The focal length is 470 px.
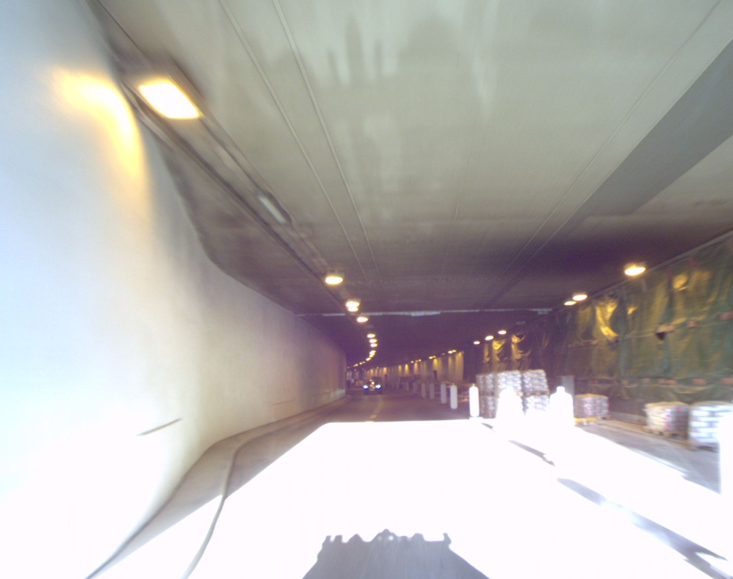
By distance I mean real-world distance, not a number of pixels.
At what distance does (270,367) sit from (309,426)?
8.32 ft

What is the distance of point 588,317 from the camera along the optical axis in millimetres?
16884

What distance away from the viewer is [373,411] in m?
22.9

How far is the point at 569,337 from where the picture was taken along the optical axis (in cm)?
1900

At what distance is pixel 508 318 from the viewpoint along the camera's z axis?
888 inches

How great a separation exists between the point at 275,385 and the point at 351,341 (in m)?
17.3

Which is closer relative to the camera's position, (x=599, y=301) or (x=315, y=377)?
(x=599, y=301)

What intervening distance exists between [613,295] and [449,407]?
11.6 metres

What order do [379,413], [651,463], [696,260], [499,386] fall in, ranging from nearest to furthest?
[651,463]
[696,260]
[499,386]
[379,413]

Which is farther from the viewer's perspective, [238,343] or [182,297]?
[238,343]

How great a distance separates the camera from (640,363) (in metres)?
12.7

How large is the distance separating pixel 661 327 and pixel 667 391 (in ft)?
5.84

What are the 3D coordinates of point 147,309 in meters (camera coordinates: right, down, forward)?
(-2.48, 0.28, 5.84)

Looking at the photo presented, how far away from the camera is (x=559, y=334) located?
20.5 metres

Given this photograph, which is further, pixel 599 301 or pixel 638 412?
pixel 599 301

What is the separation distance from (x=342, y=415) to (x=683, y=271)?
1494 cm

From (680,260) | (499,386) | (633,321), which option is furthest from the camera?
(499,386)

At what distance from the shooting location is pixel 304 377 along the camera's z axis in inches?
871

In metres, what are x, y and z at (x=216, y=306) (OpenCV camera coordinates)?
(-3.65, 0.52, 12.41)

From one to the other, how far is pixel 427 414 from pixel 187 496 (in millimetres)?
14233

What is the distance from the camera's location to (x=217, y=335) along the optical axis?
40.4ft

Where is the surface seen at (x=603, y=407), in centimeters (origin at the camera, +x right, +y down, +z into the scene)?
(755, 364, 1371)

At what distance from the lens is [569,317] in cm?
1910
